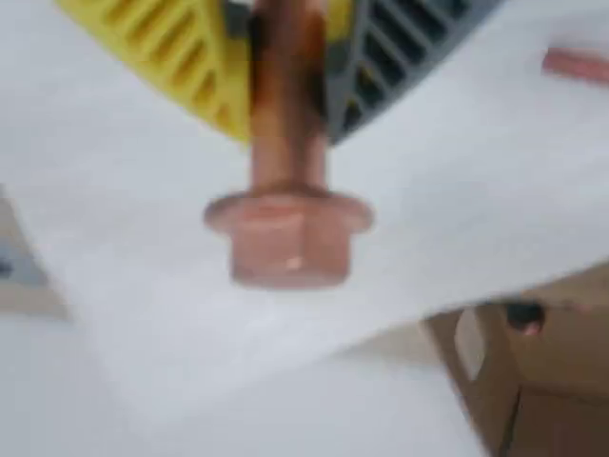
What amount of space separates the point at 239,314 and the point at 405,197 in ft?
0.373

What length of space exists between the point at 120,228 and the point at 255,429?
180 mm

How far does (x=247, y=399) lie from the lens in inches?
12.56

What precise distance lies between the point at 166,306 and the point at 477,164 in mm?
181

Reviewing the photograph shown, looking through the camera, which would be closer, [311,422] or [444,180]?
[444,180]

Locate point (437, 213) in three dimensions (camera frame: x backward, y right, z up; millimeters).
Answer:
(-211, 70, 4)

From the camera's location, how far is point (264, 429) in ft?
1.034

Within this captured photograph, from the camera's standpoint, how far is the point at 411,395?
12.93 inches

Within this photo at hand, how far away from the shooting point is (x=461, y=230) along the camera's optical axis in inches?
8.39

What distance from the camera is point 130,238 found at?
0.767ft

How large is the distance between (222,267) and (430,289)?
0.112 metres

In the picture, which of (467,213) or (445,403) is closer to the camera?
(467,213)

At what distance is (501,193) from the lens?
20.3cm

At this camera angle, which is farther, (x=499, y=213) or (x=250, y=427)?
(x=250, y=427)

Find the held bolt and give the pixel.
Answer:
(287, 239)

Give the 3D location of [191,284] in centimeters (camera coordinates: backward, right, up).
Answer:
(-24.3, -5.7, -3.4)

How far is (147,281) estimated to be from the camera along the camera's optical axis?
24.4 cm

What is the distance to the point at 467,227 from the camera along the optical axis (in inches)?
8.33
